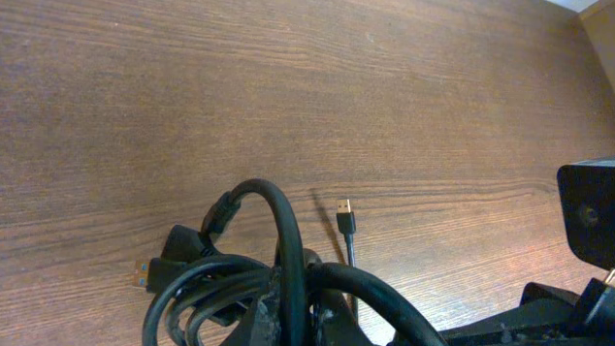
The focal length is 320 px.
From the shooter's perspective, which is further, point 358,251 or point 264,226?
point 358,251

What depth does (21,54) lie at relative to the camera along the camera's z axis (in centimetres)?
22.7

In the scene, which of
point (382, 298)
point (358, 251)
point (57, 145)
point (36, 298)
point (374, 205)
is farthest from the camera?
point (374, 205)

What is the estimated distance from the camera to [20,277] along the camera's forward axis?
0.624ft

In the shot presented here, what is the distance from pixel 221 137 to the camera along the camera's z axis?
0.27 meters

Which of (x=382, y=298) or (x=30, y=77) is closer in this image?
(x=382, y=298)

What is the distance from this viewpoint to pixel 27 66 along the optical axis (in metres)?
0.23

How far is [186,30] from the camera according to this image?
0.29 m

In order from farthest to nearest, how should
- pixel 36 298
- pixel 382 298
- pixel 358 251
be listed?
1. pixel 358 251
2. pixel 36 298
3. pixel 382 298

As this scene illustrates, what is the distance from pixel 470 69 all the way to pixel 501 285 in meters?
0.32

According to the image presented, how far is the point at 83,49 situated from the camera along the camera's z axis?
24.6 centimetres

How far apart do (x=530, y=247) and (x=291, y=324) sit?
46.3cm

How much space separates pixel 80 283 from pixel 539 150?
609mm

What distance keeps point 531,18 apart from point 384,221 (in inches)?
24.48

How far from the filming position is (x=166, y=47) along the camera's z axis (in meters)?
0.28

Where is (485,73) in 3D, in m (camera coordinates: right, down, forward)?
(0.284, -0.160, 0.499)

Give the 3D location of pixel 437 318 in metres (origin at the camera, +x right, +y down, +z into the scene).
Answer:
(0.131, 0.147, 0.314)

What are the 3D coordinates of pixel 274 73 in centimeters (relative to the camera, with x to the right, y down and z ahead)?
(-3.4, -10.1, 31.8)

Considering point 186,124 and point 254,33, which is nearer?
point 186,124

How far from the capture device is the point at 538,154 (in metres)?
0.49

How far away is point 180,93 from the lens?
0.885ft

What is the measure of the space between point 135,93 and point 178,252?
13.4cm

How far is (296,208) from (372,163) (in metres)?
0.10
